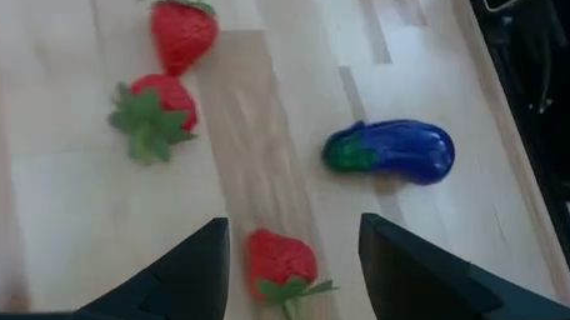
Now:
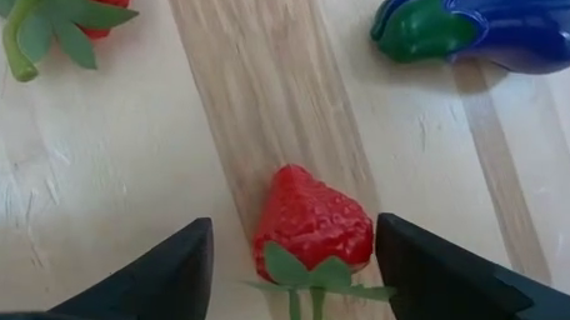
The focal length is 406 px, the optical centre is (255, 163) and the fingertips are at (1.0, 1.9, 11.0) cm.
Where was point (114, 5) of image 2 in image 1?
[186, 131]
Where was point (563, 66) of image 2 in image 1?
[435, 181]
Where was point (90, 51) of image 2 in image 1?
[168, 153]
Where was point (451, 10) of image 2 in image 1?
[366, 146]
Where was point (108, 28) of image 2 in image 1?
[177, 141]
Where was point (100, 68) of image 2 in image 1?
[167, 161]
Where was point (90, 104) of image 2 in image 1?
[160, 181]
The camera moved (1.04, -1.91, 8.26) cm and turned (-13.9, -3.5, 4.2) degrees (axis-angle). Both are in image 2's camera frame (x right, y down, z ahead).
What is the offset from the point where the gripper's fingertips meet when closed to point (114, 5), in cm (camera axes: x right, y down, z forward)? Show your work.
Match in image 1: (186, 131)
Lens distortion: small
With the camera's turn undone = (186, 131) rotated by (13.9, 3.5, -4.2) degrees = (203, 33)
Disparity in x = 203 - 114 = 89 px
Pixels from centre = 203 - 255 = -52 px
Depth = (focal length * move right - pixels from centre * move ahead) / disparity = (406 * 1.04 - (-52) * 8.26) / 89 = (422.24 - (-429.52)) / 89 = 851.76 / 89 = 9.6 cm
Right of the camera = (x - centre x) * depth / focal length = (114 - 255) * 9.6 / 406 = -3.3 cm
Down from the camera = (y - centre y) * depth / focal length = (5 - 163) * 9.6 / 406 = -3.7 cm
Offset = (right, down, depth) - fingertips = (-3.3, -3.7, 9.6) - (1.0, 1.9, 11.0) = (-4.3, -5.6, -1.4) cm
Between the fingers? no
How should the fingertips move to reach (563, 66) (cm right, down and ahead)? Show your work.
Match in image 1: (435, 181)
Lens distortion: small
With the camera's turn undone = (435, 181) rotated by (13.9, 3.5, -4.2) degrees = (467, 65)
Disparity in x = 467 - 563 = -96 px
Pixels from centre = 467 - 255 = 212 px
Depth = (focal length * move right - pixels from centre * move ahead) / disparity = (406 * 1.04 - 212 * 8.26) / (-96) = (422.24 - 1751.12) / (-96) = -1328.88 / (-96) = 13.8 cm
Right of the camera ≈ 10.6 cm
Down from the camera ≈ -3.3 cm
Offset = (right, down, depth) - fingertips = (10.6, -3.3, 13.8) - (1.0, 1.9, 11.0) = (9.6, -5.2, 2.8) cm
Between the fingers? no
